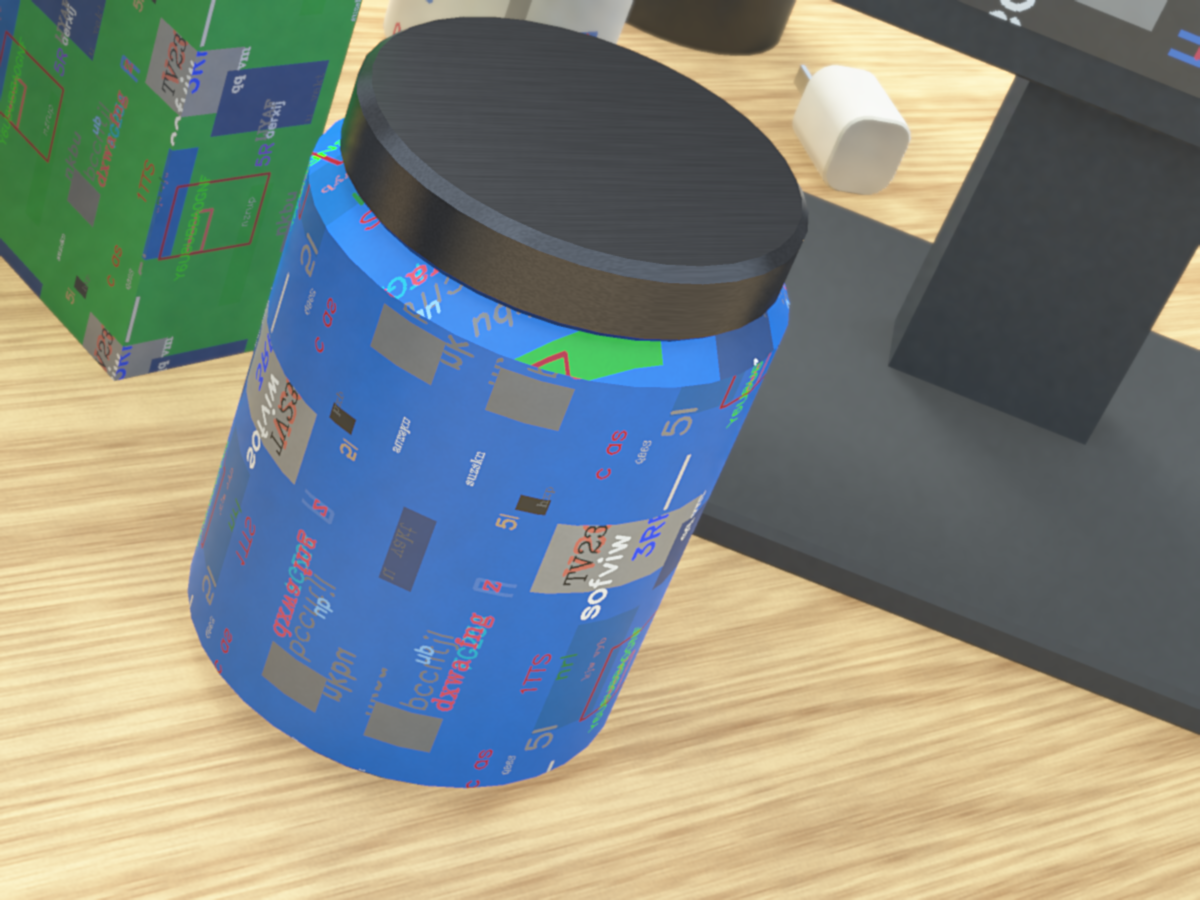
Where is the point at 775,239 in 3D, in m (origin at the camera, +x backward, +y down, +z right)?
(-0.366, -0.035, 0.029)

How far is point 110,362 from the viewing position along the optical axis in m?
0.48

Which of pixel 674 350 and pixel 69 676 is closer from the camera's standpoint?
pixel 674 350

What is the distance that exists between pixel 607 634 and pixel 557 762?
1.35 inches

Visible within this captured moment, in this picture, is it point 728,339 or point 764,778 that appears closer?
point 728,339

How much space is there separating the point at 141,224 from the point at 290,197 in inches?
1.38

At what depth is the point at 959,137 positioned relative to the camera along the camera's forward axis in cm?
72.6

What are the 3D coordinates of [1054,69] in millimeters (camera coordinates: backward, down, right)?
(-512, -88, 105)

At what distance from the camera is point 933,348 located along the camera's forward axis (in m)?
0.57

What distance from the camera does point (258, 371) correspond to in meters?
0.39

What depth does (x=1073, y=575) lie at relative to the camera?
52.2 cm

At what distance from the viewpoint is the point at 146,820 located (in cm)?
38.4

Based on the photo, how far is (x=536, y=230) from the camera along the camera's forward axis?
1.124ft

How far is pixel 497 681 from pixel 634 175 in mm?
92

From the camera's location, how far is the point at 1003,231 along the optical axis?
0.55m

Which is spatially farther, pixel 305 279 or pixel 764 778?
pixel 764 778
